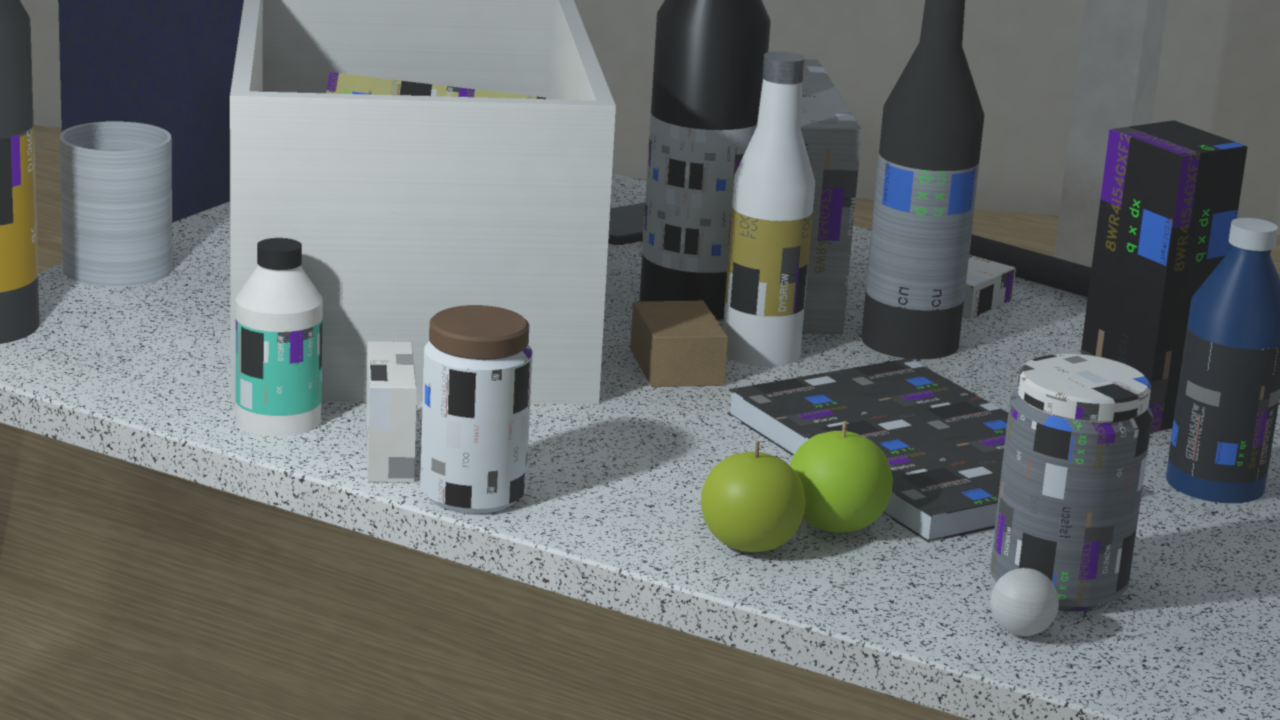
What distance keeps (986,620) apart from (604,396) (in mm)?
403

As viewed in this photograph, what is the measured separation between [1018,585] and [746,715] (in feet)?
4.645

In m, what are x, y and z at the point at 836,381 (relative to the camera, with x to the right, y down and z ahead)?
(0.142, 0.016, 1.792)

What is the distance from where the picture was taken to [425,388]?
5.168 feet

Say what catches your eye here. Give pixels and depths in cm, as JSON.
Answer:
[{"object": "box", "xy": [390, 412], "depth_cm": 160.8}]

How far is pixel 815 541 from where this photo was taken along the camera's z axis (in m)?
1.579

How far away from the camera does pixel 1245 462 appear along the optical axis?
1665 mm

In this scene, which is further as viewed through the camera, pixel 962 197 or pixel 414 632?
pixel 414 632

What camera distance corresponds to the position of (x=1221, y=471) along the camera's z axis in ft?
5.467

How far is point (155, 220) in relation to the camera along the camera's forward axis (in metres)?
1.946

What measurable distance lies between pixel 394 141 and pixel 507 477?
0.855ft

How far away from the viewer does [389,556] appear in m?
3.174

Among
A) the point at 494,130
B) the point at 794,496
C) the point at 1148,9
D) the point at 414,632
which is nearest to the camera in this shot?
the point at 794,496

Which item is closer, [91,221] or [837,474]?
[837,474]

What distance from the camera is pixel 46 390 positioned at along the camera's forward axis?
5.707 feet

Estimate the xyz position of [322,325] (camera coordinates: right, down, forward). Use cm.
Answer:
(-22.1, -2.4, 173.0)

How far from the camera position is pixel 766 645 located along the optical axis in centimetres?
148.5

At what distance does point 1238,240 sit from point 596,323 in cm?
44.4
